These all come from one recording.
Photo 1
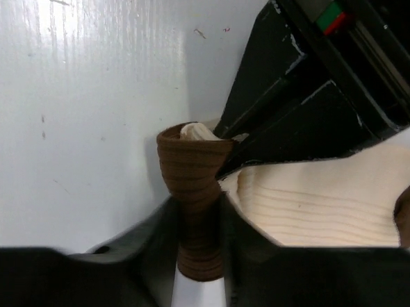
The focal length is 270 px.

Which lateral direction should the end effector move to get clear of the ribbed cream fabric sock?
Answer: left
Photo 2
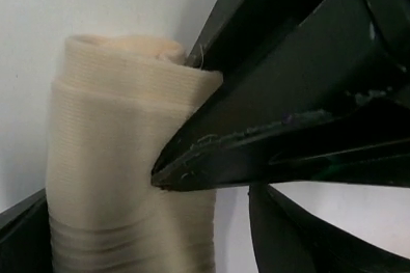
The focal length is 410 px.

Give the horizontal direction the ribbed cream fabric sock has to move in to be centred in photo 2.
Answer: right
